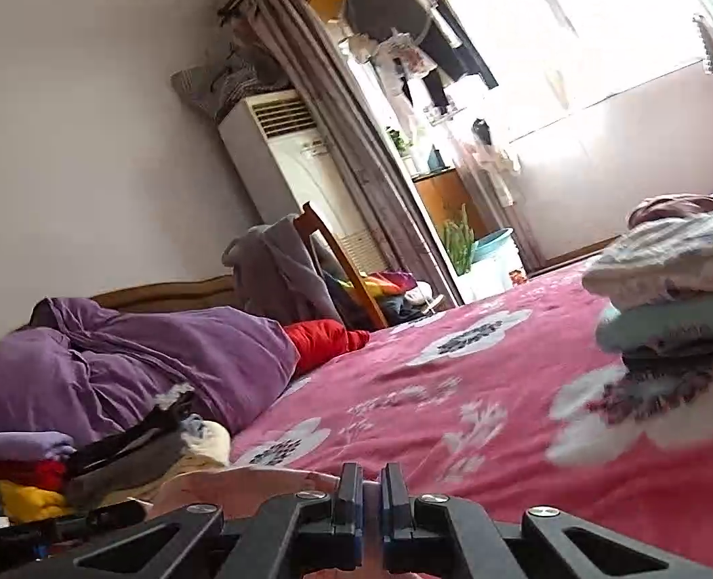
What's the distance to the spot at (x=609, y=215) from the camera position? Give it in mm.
2989 mm

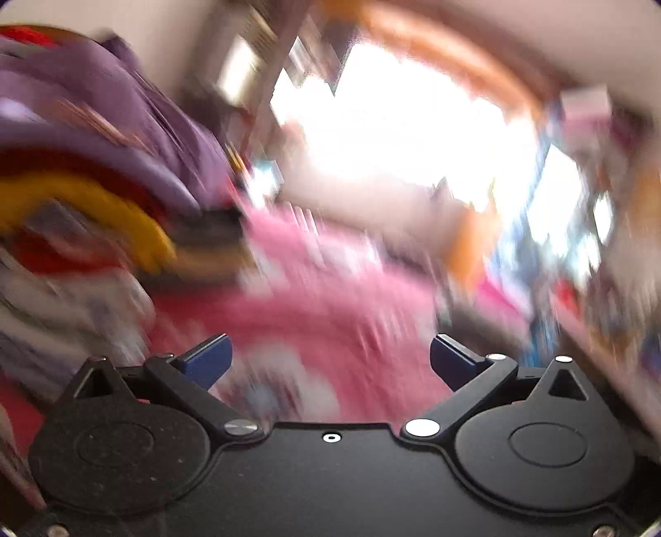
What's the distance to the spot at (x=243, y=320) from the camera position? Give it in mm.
489 mm

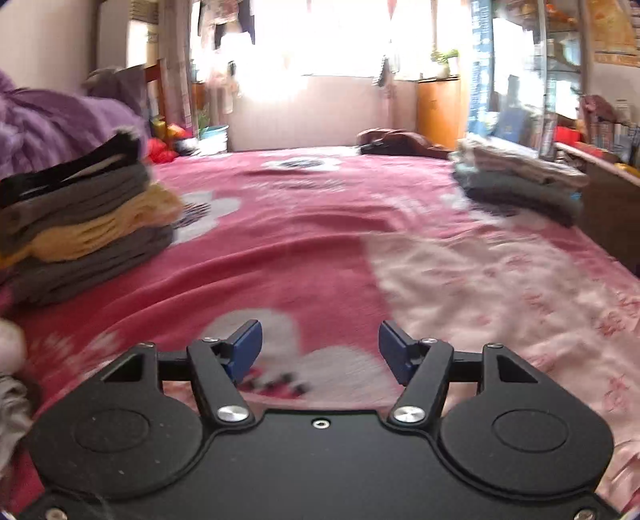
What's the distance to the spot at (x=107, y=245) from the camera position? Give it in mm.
297 mm

